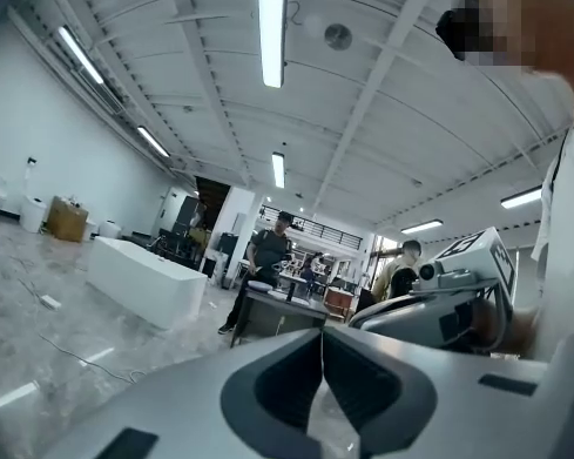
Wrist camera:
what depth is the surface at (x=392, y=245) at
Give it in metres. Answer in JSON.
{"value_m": 4.10}

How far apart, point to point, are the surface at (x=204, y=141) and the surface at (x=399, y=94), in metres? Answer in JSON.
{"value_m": 3.73}

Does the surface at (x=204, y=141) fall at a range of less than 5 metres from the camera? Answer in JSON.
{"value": true}

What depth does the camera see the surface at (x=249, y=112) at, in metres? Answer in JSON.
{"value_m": 2.40}

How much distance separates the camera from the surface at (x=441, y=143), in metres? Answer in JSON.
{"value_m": 1.50}

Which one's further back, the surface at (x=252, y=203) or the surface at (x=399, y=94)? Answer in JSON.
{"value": "surface at (x=252, y=203)"}

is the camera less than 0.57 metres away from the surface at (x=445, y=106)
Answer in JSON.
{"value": false}

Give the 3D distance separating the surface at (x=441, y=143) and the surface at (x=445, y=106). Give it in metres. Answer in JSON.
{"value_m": 0.54}

